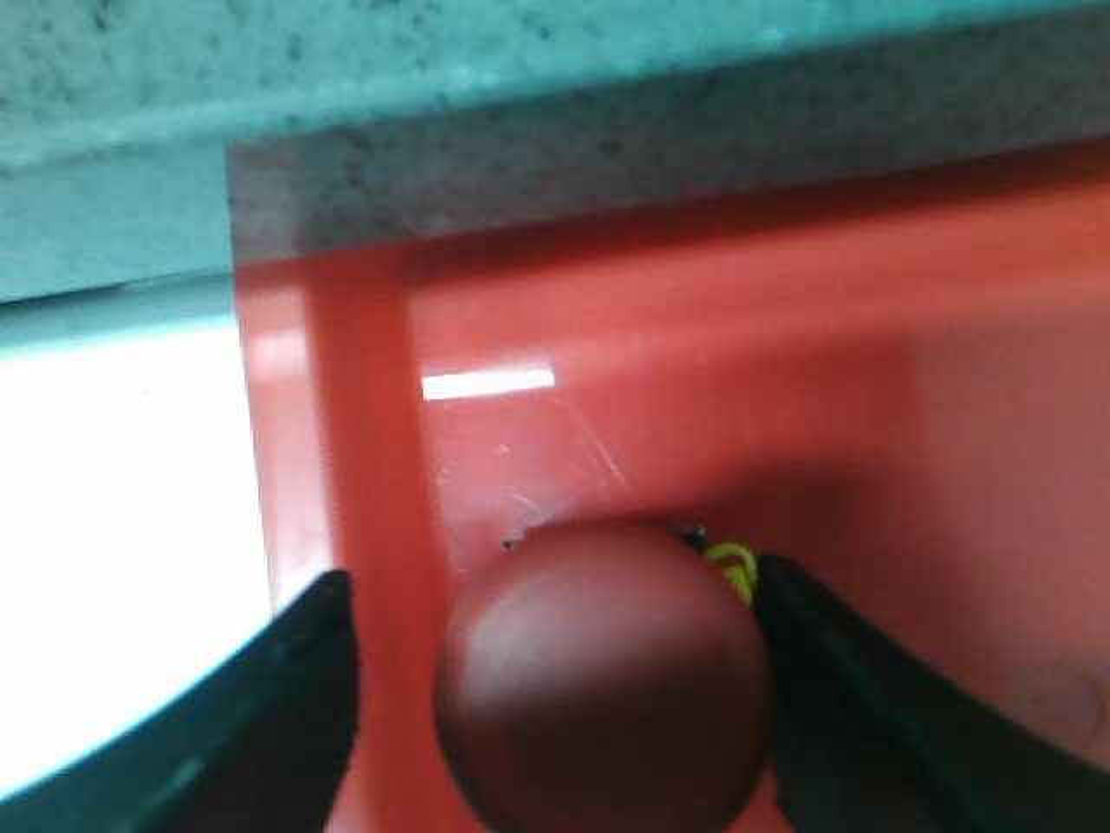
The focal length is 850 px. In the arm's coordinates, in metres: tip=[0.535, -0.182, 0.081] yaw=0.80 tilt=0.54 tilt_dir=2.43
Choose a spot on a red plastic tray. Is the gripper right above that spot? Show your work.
Red plastic tray: at (854, 377)
Going straight down, the gripper lands at: (571, 631)
Offset right in the picture: about 0.055 m
Offset up in the picture: about 0.044 m
Picture right, in the arm's axes = (cos(yaw), sin(yaw)) = (cos(0.80), sin(0.80)) = (0.697, 0.717)
Picture up, in the arm's axes = (-sin(yaw), cos(yaw)) = (-0.717, 0.697)
Move = offset right * picture right + offset up * picture up = 0.055 * (0.697, 0.717) + 0.044 * (-0.717, 0.697) = (0.007, 0.070) m
Goal = tip + move = (0.535, -0.182) + (0.007, 0.070) = (0.542, -0.112) m
Length of the move = sqrt(0.007^2 + 0.070^2) = 0.070 m
Lined up (within 0.02 m)? 0.070 >= 0.02, so no
